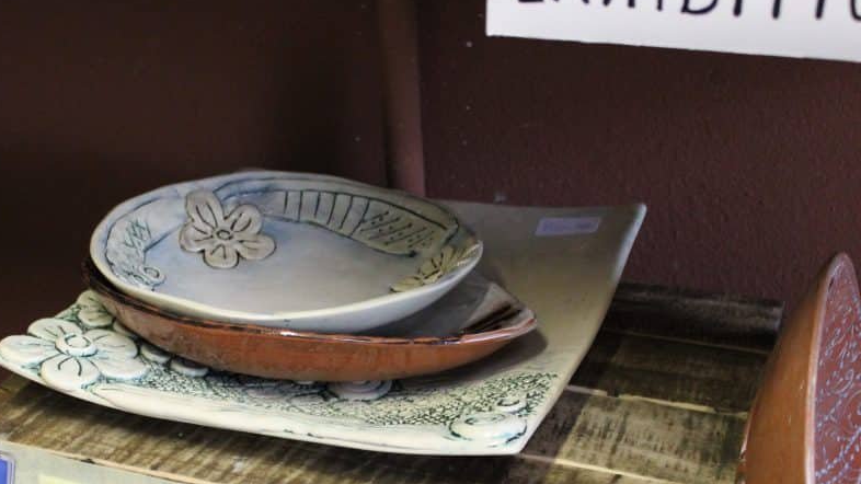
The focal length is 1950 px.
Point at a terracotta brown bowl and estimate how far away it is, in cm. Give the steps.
Location: (309, 344)
Endpoints: (104, 304), (528, 331)
Apparent span = √((528 - 104)² + (331 - 304)²) = 425 px
Real span ≈ 26.2 cm
Distance from the camera = focal length × real span / apparent span = 1950 × 26.2 / 425 = 120.2 cm
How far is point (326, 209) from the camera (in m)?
1.41
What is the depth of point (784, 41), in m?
1.01
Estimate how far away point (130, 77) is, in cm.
163.7
